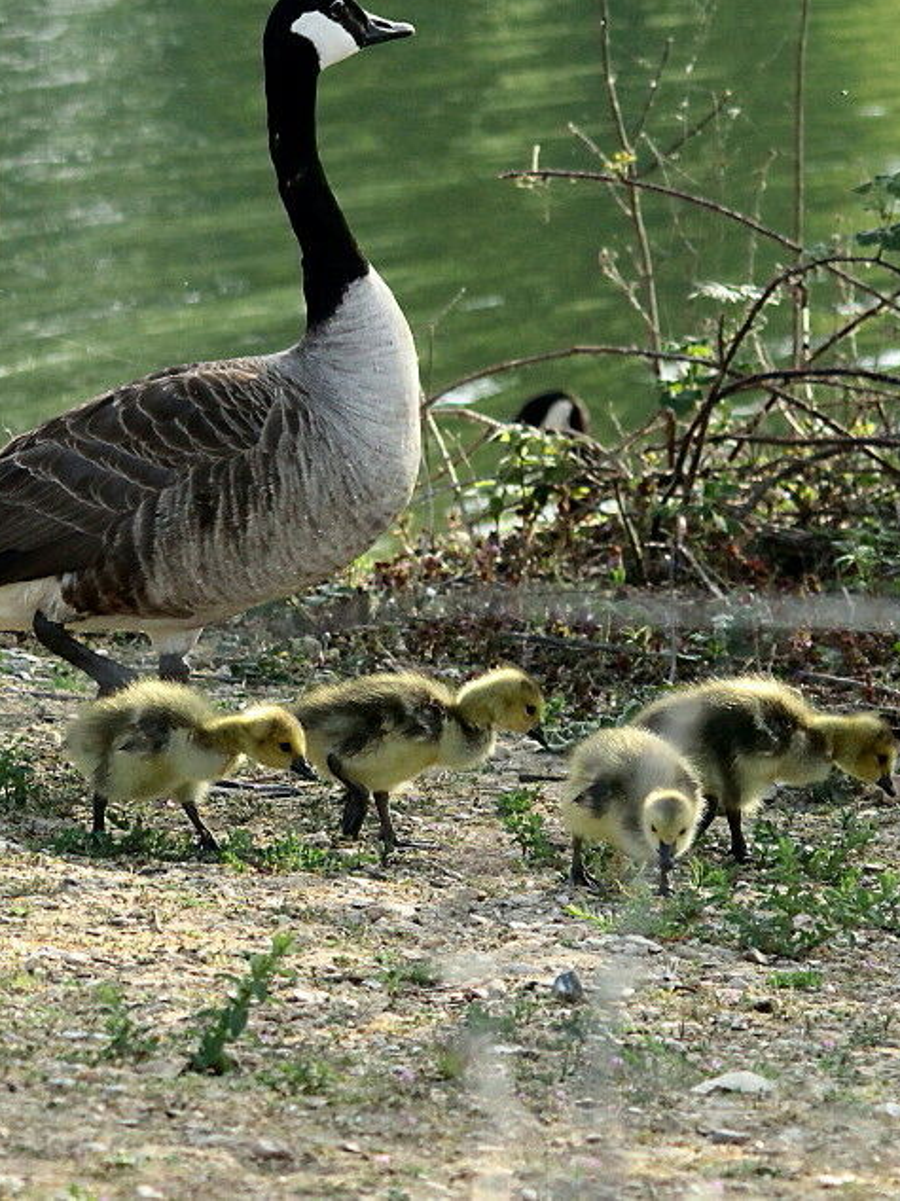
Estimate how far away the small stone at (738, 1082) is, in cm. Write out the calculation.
Opposite edges: (695, 1086), (774, 1086)
Physical size ≈ 16.3 cm
Apparent size = 774 − 695 = 79 px
Focal length ≈ 4700 px
Distance from the camera = focal length × physical size / apparent size = 4700 × 16.3 / 79 = 969.7 cm
